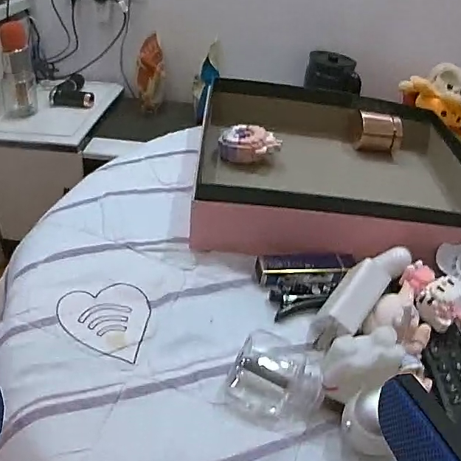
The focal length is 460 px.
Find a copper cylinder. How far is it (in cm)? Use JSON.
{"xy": [379, 131], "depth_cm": 47.1}
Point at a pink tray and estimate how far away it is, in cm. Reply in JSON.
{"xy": [346, 227], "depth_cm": 33.1}
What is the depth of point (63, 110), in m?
1.17
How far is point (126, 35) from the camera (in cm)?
123.4
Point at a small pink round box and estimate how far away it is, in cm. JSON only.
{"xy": [248, 144], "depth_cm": 43.4}
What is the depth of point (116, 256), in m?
0.34
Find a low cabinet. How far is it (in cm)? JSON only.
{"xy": [43, 146], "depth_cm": 106.9}
